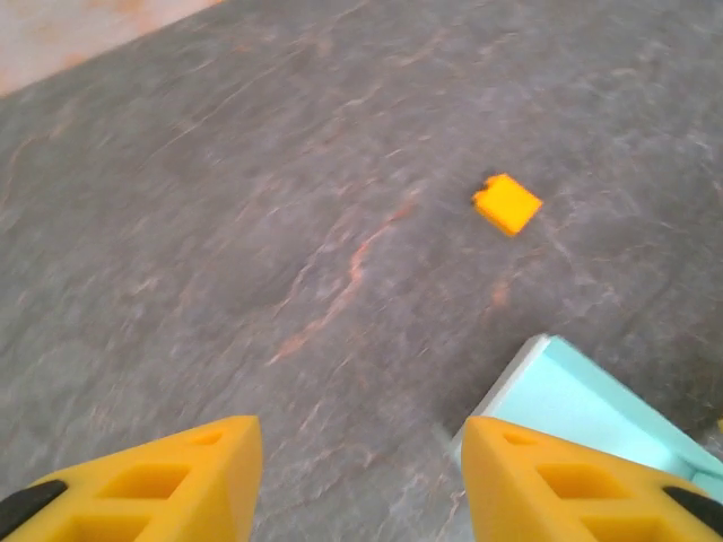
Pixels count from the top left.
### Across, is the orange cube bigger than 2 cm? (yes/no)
yes

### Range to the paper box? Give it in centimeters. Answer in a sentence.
The paper box has a depth from the camera of 32.2 cm.

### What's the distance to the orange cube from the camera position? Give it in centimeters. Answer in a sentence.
The orange cube is at a depth of 34.0 cm.

